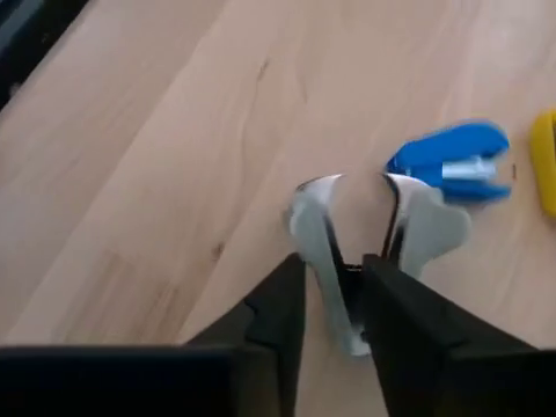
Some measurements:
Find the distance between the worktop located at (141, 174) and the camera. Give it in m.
0.130 m

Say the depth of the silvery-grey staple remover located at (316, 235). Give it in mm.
113 mm

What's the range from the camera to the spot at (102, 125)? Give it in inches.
5.3 in

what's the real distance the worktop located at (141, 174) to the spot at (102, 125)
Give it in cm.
2.3 cm

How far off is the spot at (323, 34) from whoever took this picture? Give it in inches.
5.7 in

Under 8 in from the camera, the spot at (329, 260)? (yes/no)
yes

